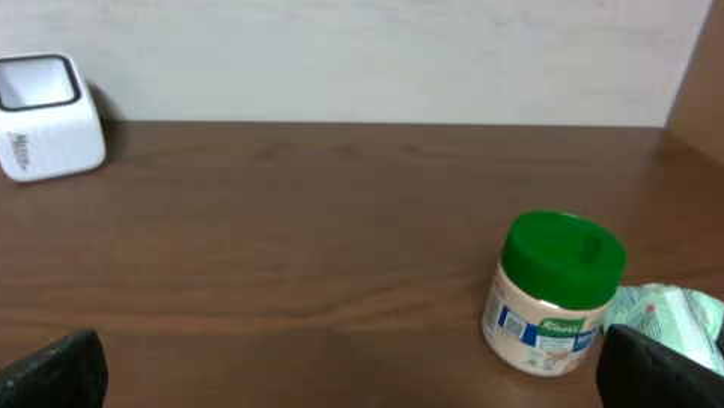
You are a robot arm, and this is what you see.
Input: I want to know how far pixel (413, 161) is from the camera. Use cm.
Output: Maybe 54.7 cm.
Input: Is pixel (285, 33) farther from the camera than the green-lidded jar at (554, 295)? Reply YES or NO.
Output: YES
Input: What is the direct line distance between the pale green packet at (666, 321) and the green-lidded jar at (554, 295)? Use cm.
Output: Estimated: 9.3 cm.
